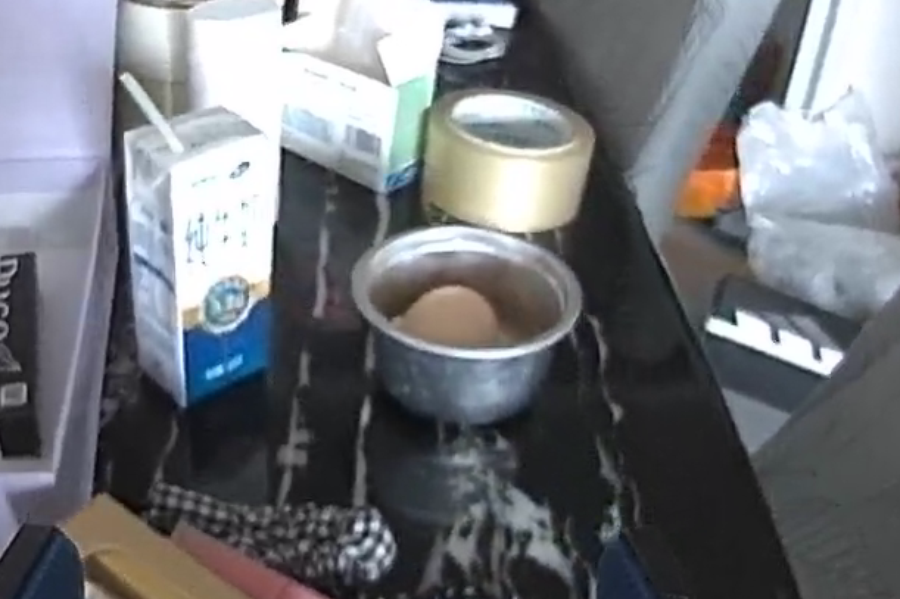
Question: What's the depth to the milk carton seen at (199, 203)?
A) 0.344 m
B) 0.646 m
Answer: A) 0.344 m

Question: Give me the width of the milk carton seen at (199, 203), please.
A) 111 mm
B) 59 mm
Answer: B) 59 mm

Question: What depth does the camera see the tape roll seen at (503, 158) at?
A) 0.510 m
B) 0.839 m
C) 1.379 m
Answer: A) 0.510 m

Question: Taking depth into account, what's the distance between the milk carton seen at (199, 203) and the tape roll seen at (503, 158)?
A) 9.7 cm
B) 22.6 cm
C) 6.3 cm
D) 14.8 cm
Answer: B) 22.6 cm

